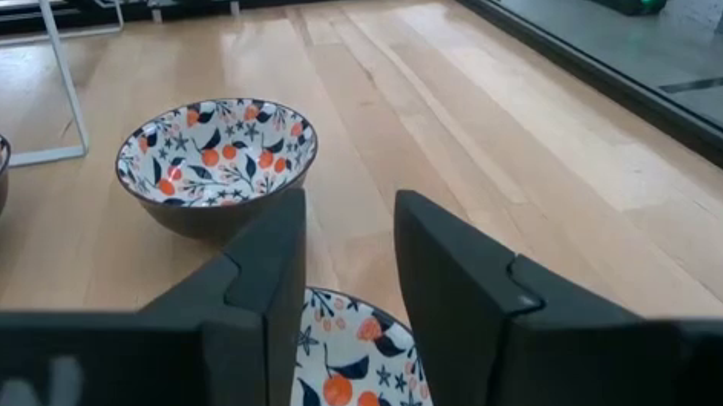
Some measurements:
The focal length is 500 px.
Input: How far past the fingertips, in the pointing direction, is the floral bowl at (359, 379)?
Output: Still 2.1 in.
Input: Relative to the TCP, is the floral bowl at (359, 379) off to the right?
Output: yes
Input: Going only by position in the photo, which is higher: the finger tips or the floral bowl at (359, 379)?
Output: In the photo, the finger tips appear higher than the floral bowl at (359, 379).
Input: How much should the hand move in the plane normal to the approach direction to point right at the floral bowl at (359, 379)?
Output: It's 0.4 in right and 3.9 in down in the gripper's frame.
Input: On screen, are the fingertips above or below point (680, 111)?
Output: The fingertips appear below point (680, 111) in the picture.
